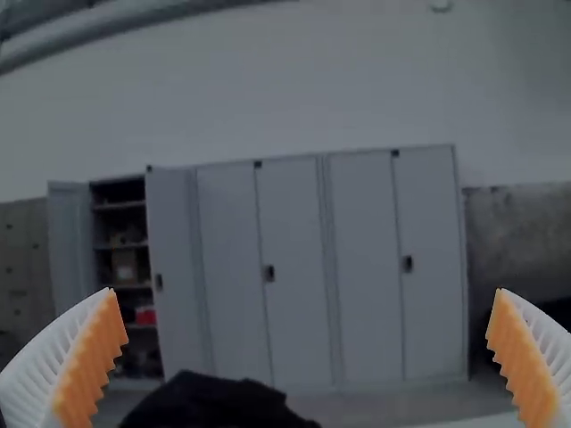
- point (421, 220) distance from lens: 2.83 meters
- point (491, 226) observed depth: 3.42 meters
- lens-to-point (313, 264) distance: 2.91 meters
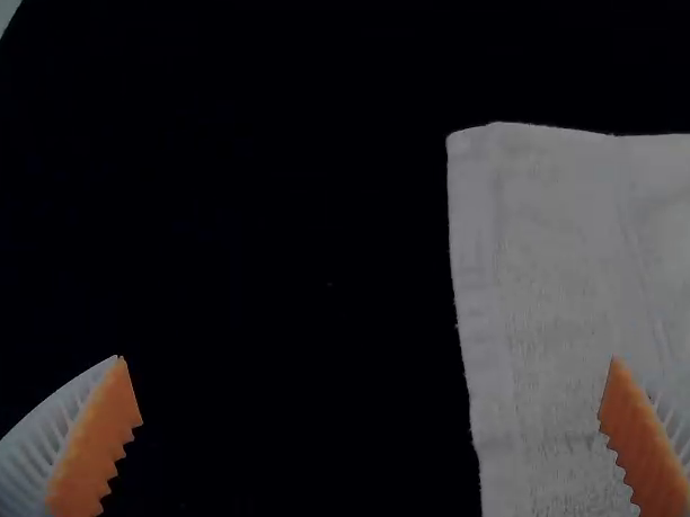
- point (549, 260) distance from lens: 0.25 meters
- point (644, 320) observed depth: 0.23 meters
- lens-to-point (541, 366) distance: 0.22 meters
